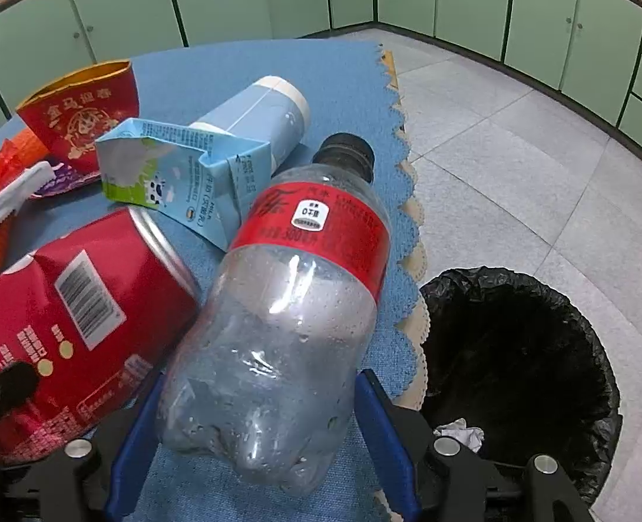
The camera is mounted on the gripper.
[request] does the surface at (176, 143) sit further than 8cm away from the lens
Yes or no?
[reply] Yes.
